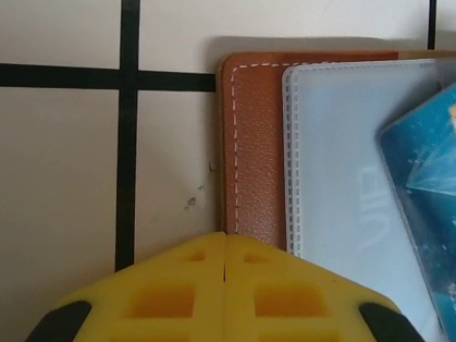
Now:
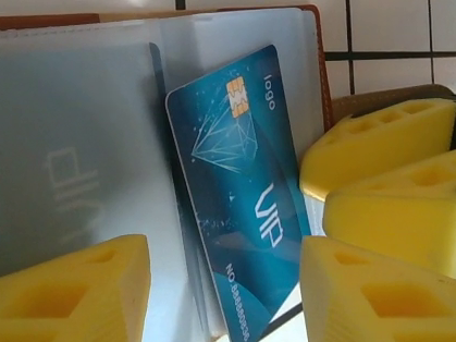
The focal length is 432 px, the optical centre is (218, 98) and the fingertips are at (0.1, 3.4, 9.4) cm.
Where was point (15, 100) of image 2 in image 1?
[345, 122]
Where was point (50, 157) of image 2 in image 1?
[361, 173]
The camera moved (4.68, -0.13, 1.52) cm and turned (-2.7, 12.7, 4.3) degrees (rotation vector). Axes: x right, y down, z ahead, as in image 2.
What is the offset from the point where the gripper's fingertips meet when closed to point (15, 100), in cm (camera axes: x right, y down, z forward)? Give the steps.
In image 1: (345, 122)
Lens distortion: small
Without the rotation = (345, 122) rotated by (2.7, -12.7, -4.3) degrees = (246, 95)
Disparity in x = 246 - 15 = 231 px
Pixels from centre = 246 - 218 = 28 px
Depth = (focal length * move right - pixels from centre * move ahead) / disparity = (432 * 4.68 - 28 * 1.52) / 231 = (2021.76 - 42.56) / 231 = 1979.2 / 231 = 8.6 cm
Right of the camera = (x - centre x) * depth / focal length = (15 - 218) * 8.6 / 432 = -4.0 cm
Down from the camera = (y - centre y) * depth / focal length = (100 - 98) * 8.6 / 432 = 0.0 cm
From the fingertips = (right, down, depth) - fingertips = (-4.0, 0.0, 8.6) - (0.1, 3.4, 9.4) = (-4.1, -3.4, -0.8) cm
Between the fingers? no
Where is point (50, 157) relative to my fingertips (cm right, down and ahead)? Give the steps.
In image 1: (361, 173)
Lens distortion: small
Without the rotation = (361, 173) rotated by (2.7, -12.7, -4.3) degrees = (264, 142)
Disparity in x = 264 - 50 = 214 px
Pixels from centre = 264 - 218 = 46 px
Depth = (focal length * move right - pixels from centre * move ahead) / disparity = (432 * 4.68 - 46 * 1.52) / 214 = (2021.76 - 69.92) / 214 = 1951.84 / 214 = 9.1 cm
Right of the camera = (x - centre x) * depth / focal length = (50 - 218) * 9.1 / 432 = -3.5 cm
Down from the camera = (y - centre y) * depth / focal length = (157 - 98) * 9.1 / 432 = 1.2 cm
From the fingertips = (right, down, depth) - fingertips = (-3.5, 1.2, 9.1) - (0.1, 3.4, 9.4) = (-3.6, -2.2, -0.3) cm
Between the fingers? no
